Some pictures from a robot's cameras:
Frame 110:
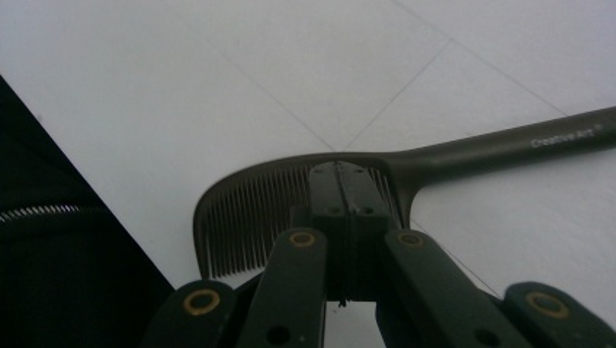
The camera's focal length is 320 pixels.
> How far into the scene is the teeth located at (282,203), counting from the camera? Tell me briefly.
Around 16.0 cm.
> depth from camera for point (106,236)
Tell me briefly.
Maybe 17.7 cm.
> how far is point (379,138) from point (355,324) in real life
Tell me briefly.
approx 9.4 cm
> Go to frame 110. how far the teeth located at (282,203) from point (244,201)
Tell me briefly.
Just about 2.0 cm.
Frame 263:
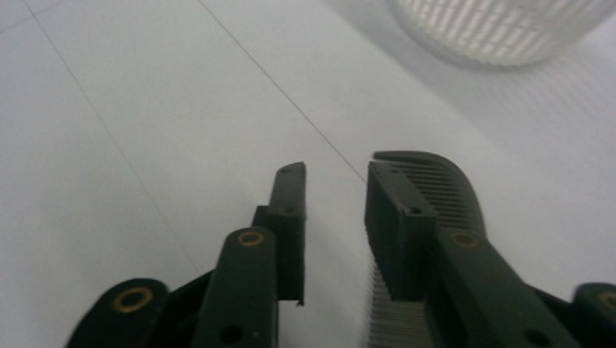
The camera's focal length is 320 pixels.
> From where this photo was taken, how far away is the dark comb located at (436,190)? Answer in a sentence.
The depth is 16.0 cm.
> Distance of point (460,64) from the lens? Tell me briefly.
18.8 cm.
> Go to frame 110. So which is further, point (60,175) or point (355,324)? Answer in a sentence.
It's point (60,175).
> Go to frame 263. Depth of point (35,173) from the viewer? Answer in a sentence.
The depth is 16.9 cm.
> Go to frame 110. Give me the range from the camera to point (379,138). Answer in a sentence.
I'd estimate 17.0 cm.
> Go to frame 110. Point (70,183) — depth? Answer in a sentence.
It's about 18.5 cm away.
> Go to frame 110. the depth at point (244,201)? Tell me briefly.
About 16.2 cm from the camera.
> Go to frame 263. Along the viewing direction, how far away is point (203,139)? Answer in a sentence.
It's about 17.4 cm away.
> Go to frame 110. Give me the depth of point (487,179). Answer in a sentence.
The camera is 15.8 cm from point (487,179).
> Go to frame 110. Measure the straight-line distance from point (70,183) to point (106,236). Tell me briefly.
Roughly 4.1 cm.
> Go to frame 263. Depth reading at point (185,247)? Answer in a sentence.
It's 15.5 cm away.
